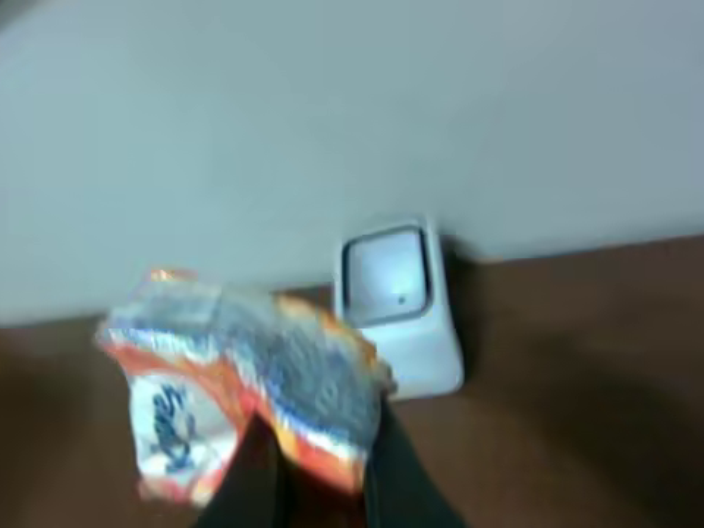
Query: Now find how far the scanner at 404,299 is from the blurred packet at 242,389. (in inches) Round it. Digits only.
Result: 11
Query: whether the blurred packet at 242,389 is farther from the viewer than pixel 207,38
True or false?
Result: False.
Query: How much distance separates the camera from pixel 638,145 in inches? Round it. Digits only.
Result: 13
